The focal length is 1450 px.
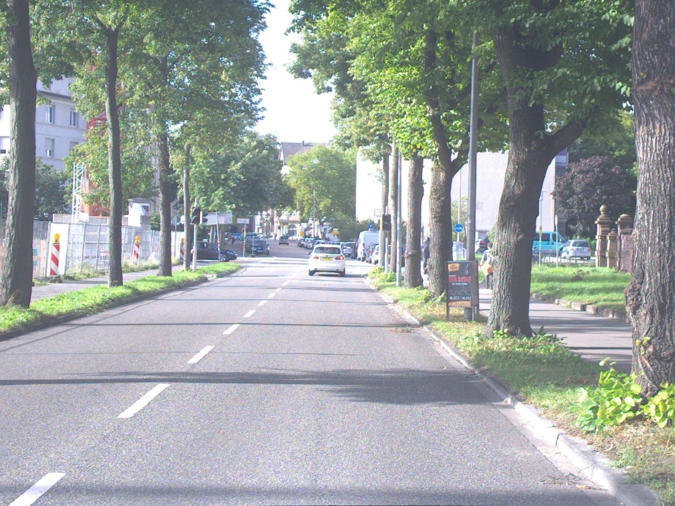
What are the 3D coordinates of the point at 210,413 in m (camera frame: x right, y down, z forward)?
(-1.15, 1.46, 13.19)

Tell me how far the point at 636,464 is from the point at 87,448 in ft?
13.3

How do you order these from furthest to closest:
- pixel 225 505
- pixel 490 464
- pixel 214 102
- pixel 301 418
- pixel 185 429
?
1. pixel 214 102
2. pixel 301 418
3. pixel 185 429
4. pixel 490 464
5. pixel 225 505

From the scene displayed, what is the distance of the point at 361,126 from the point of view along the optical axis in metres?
66.6

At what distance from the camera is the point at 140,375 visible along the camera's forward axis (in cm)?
1720

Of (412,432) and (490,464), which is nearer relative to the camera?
(490,464)

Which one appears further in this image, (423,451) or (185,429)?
(185,429)

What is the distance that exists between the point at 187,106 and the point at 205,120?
112cm

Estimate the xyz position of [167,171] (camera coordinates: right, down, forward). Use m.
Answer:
(-5.93, -2.84, 50.63)

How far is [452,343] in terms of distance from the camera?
914 inches

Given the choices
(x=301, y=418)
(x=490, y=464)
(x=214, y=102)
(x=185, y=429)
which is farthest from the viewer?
(x=214, y=102)

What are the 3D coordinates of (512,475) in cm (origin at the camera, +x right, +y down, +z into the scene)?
(120, 152, 992)

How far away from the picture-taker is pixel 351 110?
6682 centimetres

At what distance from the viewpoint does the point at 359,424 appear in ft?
41.5

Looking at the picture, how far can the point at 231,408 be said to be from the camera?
1363 cm

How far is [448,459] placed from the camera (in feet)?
35.1

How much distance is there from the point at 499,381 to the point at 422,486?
7029 millimetres

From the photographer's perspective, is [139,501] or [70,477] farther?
[70,477]

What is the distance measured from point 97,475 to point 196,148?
142 feet

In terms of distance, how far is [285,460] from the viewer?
1039 cm

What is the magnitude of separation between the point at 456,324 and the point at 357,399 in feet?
43.3

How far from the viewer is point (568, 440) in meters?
11.1

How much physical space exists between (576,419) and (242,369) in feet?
23.5
